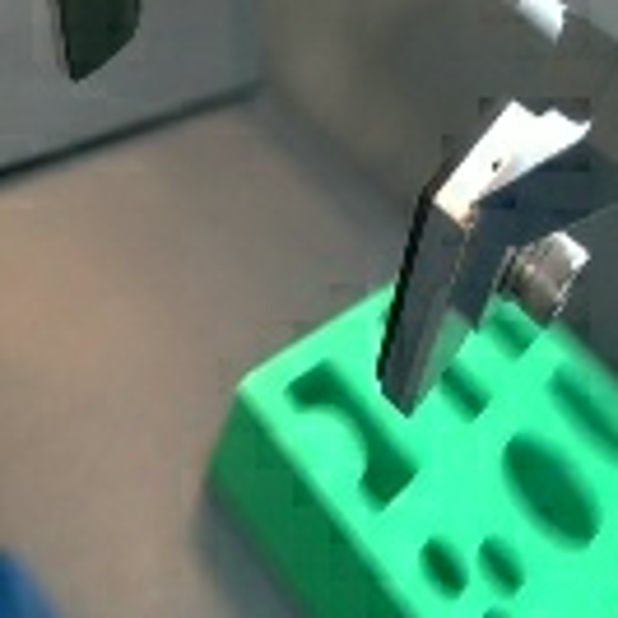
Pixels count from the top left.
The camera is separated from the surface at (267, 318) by 0.45 m.
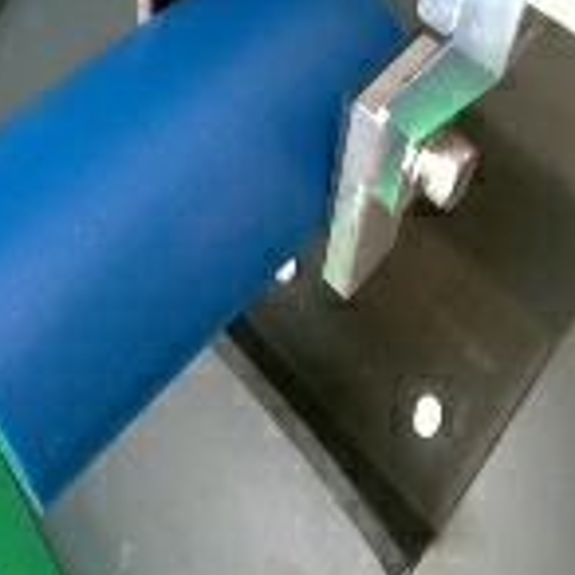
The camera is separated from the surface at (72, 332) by 0.10 m.
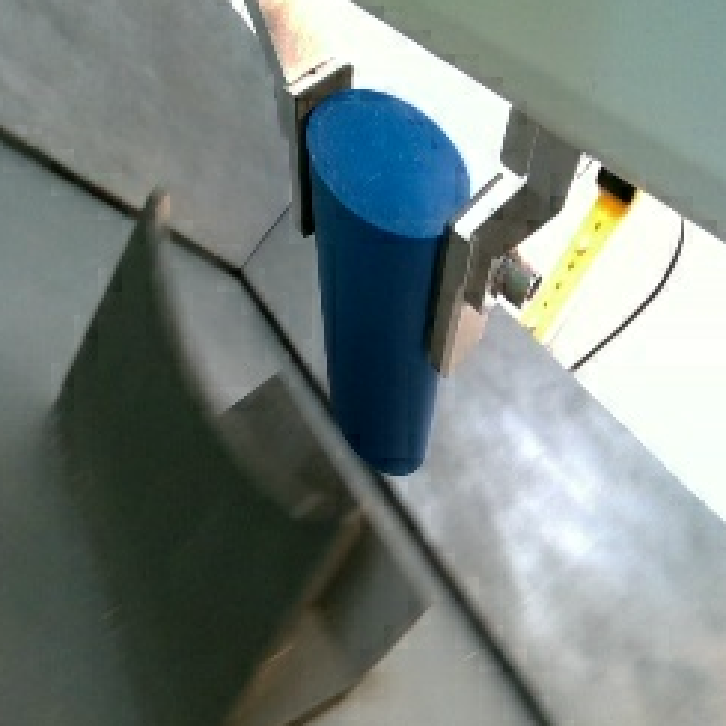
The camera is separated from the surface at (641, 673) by 0.29 m.
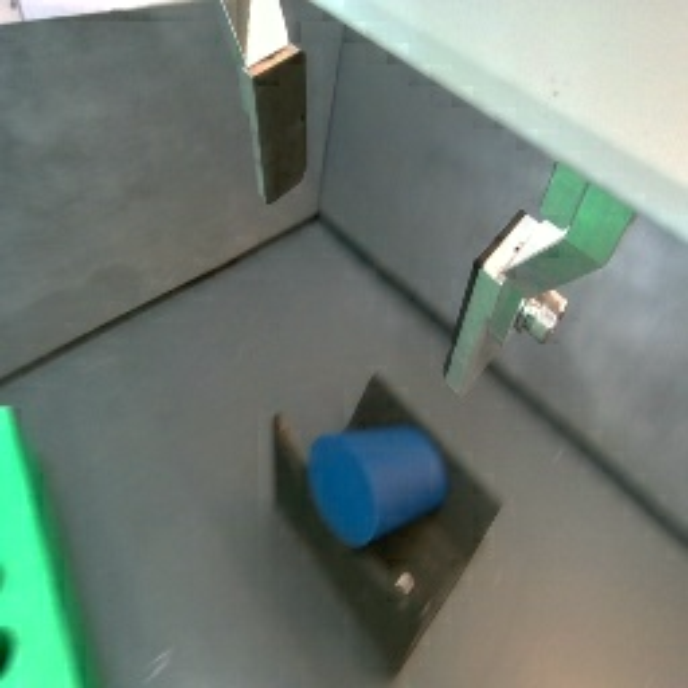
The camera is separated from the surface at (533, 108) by 0.07 m.
